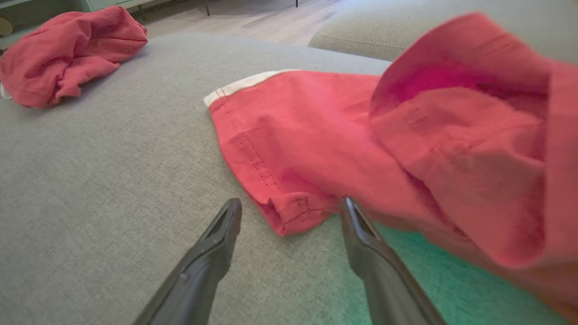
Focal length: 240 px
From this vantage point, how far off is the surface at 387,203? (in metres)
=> 0.100 metres
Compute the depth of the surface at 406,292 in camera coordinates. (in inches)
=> 2.4 inches
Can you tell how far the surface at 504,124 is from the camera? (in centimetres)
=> 7.9 centimetres
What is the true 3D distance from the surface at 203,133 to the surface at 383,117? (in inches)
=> 5.2 inches
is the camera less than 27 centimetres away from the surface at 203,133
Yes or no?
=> Yes
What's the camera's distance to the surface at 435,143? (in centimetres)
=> 9.0 centimetres
